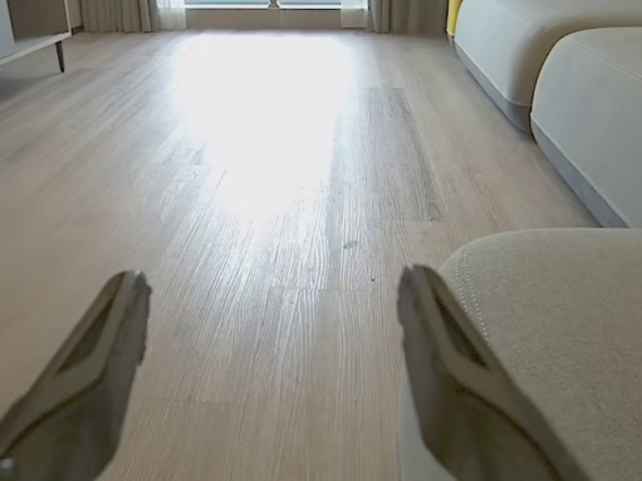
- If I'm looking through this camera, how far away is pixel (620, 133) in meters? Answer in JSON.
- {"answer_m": 1.15}
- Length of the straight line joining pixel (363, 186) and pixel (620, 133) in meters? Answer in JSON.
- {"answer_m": 0.55}
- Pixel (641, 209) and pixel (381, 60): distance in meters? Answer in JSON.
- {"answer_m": 1.79}
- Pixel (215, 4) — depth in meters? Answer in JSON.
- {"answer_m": 3.49}
